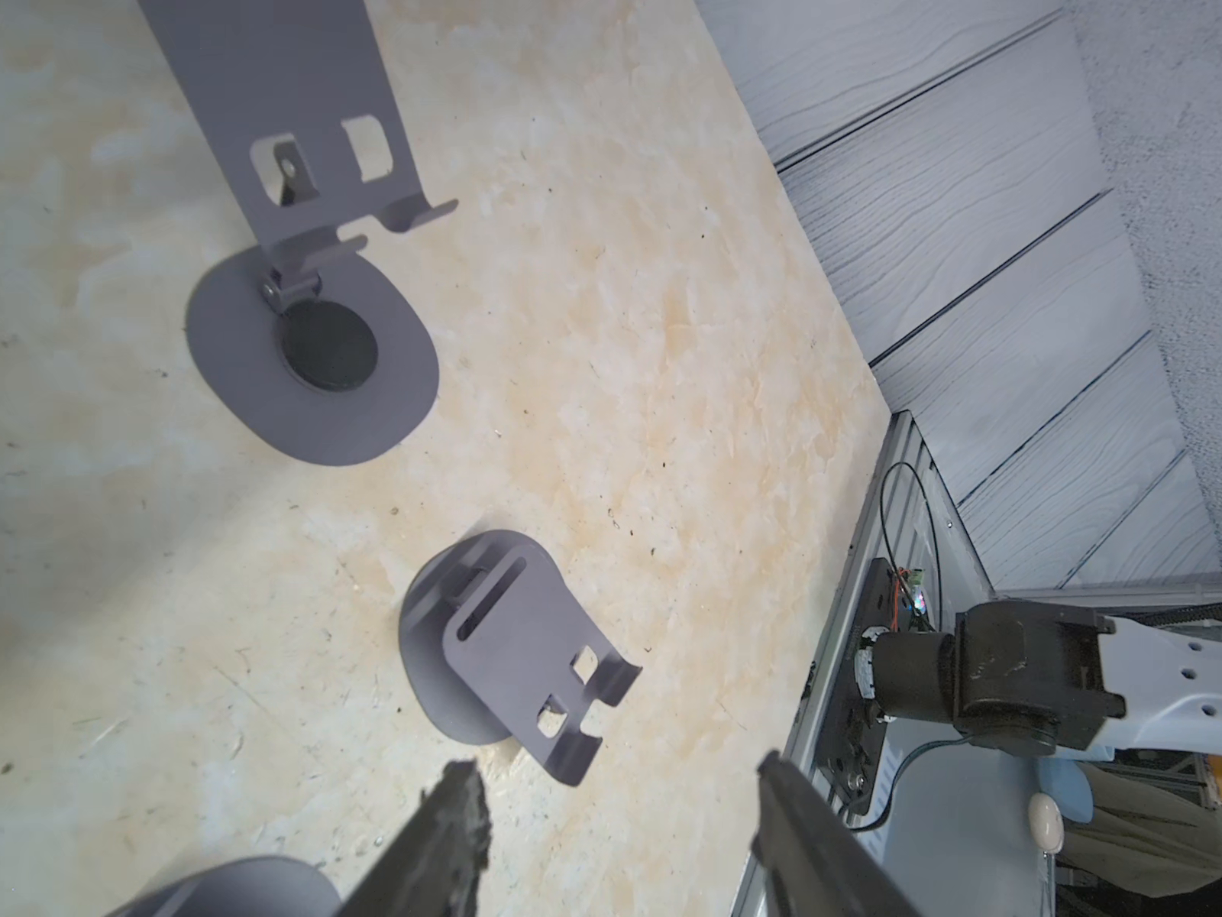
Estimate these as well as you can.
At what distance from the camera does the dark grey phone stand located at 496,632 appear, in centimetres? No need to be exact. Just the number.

21

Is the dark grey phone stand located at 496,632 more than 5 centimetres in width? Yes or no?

yes

